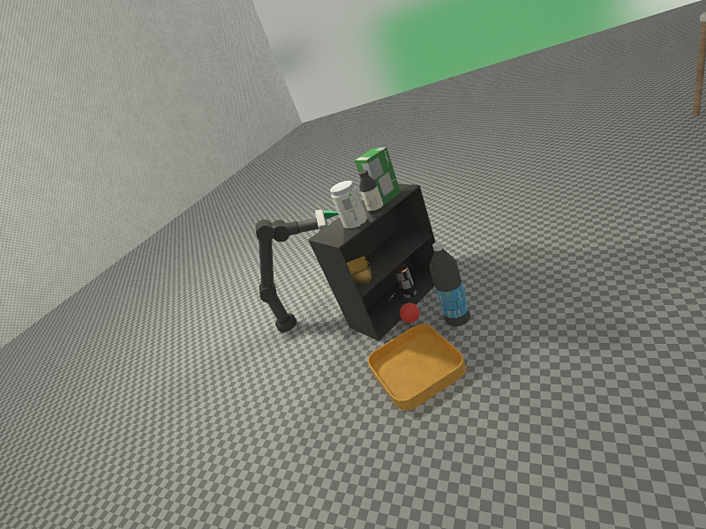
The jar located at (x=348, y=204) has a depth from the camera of 1.22 m.
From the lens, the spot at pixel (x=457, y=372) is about 1.13 m away.
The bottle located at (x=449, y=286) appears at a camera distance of 1.24 m.
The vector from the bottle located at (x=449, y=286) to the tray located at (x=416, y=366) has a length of 0.28 m.
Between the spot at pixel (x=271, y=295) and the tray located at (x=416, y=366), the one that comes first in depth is the tray located at (x=416, y=366).
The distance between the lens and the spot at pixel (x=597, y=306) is 1.19 m.
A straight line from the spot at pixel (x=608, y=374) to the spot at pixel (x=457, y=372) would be 0.38 m long.
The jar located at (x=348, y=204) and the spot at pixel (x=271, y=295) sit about 0.55 m from each other.
